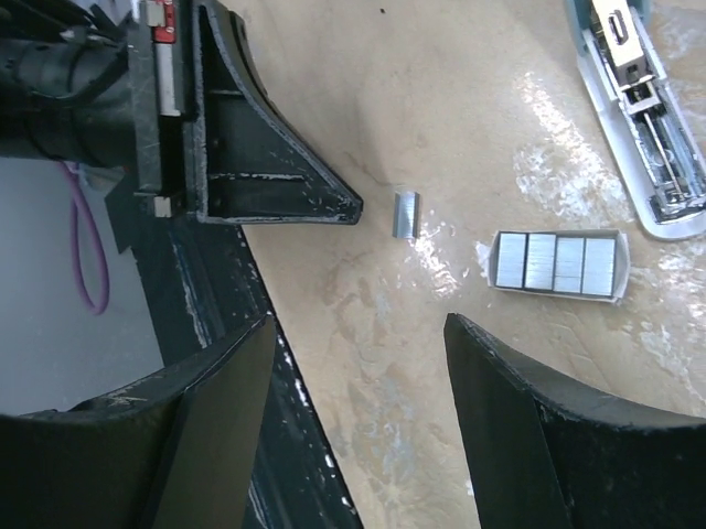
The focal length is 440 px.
Q: How far are the tips of the gripper jaws from the stapler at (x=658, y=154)? Report lengths in cm. Just the number.
A: 14.9
